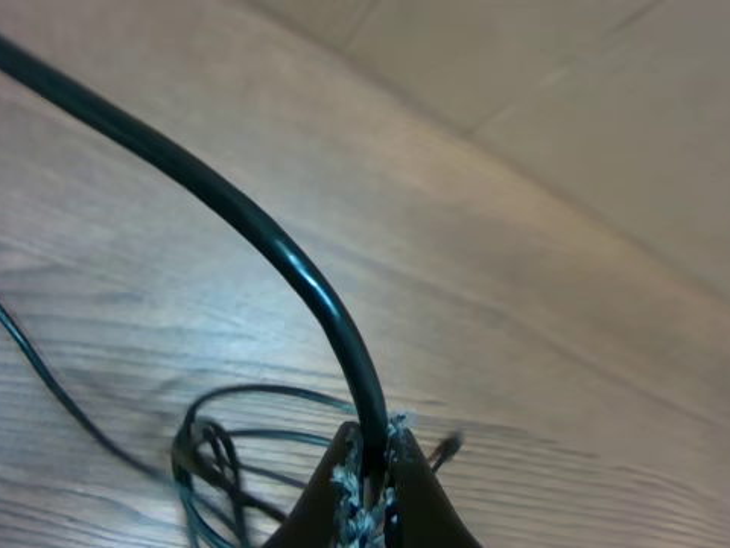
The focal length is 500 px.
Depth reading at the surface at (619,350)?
53.4 cm
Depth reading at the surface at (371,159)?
43.4 cm
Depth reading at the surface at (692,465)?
56.0 cm
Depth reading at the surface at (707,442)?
57.8 cm
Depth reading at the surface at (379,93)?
44.8 cm
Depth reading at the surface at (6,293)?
30.5 cm
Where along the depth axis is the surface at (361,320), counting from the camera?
40.5 cm
